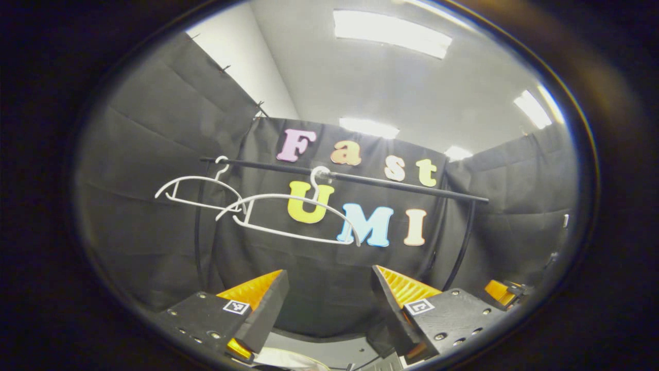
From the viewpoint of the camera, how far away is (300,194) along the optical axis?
3.895ft

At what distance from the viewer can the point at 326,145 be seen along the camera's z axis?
1.336 metres

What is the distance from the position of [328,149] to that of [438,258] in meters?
1.269

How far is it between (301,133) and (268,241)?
1035mm

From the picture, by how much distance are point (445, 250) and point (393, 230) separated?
1.401 feet

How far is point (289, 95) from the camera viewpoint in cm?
251.9

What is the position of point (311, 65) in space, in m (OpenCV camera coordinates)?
(-0.274, -2.193, 1.894)

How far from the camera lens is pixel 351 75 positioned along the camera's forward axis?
1950mm

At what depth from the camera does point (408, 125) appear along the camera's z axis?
8.611ft

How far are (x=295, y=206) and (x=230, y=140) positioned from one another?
83.2cm

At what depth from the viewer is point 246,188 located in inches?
44.35

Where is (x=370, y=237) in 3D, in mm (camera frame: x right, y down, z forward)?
(277, 376, 1031)

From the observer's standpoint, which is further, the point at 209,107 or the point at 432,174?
the point at 432,174

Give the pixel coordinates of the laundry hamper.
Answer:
(288, 359)

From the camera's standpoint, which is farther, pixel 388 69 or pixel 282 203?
pixel 388 69

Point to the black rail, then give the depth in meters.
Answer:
(360, 179), 0.394 meters

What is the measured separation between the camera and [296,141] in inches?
52.89

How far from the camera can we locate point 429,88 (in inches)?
65.04

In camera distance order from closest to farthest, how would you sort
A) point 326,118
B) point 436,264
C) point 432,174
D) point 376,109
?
point 436,264 < point 432,174 < point 376,109 < point 326,118
